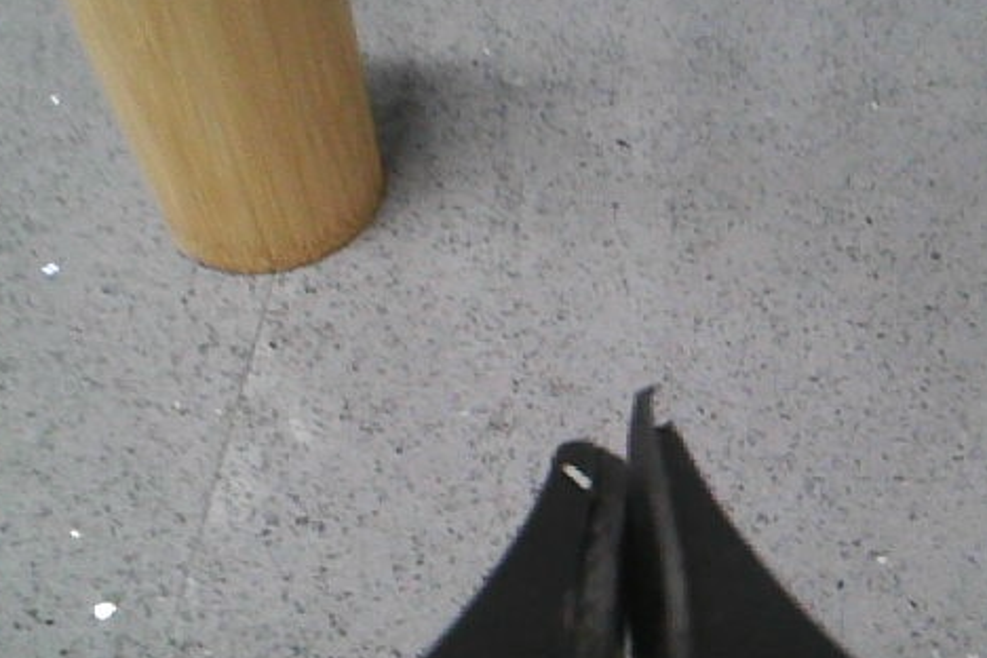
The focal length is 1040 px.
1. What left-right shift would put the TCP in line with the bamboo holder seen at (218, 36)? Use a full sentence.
The arm's lateral step to align the jaws with the bamboo holder is 11.2 cm to the left.
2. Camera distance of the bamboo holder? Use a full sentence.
From where the picture was taken, the bamboo holder is about 29.2 cm away.
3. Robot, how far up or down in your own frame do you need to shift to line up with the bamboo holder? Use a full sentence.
Looking through the wrist camera, the vertical separation between the gripper's forward line and the bamboo holder is 2.0 cm up.
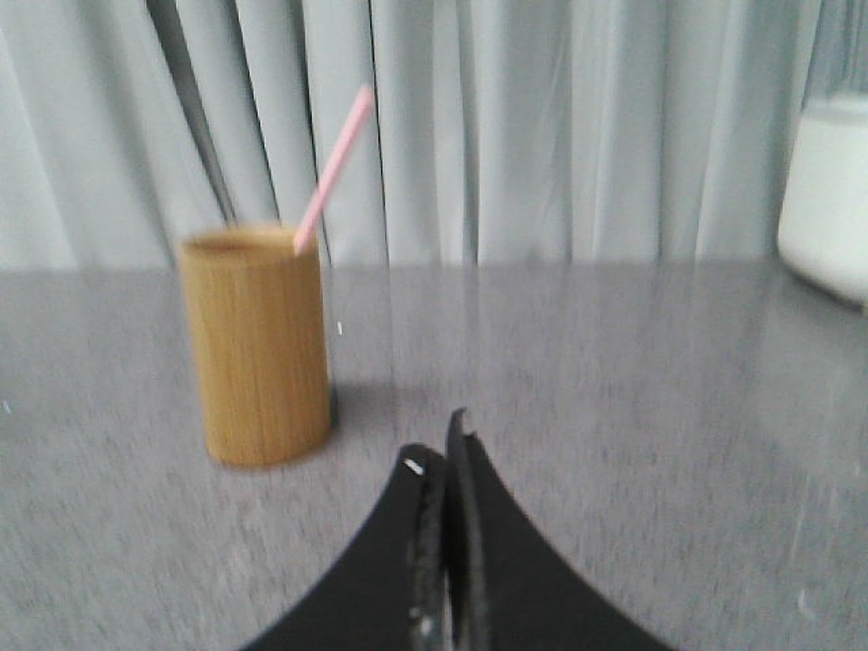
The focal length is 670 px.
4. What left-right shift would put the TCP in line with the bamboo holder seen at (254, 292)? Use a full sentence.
The arm's lateral step to align the jaws with the bamboo holder is 10.2 cm to the left.
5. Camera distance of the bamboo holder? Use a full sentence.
From where the picture was taken, the bamboo holder is about 37.2 cm away.
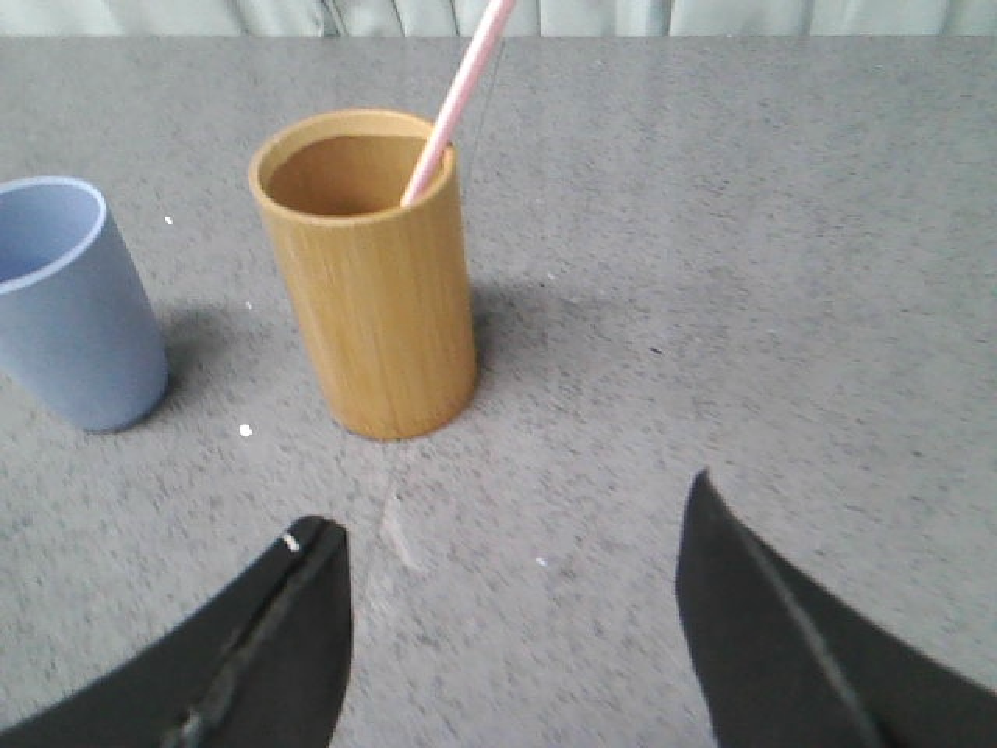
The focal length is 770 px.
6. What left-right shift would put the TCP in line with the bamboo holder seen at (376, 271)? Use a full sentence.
The arm's lateral step to align the jaws with the bamboo holder is 4.9 cm to the left.
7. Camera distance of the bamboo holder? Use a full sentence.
From where the picture was taken, the bamboo holder is about 29.4 cm away.
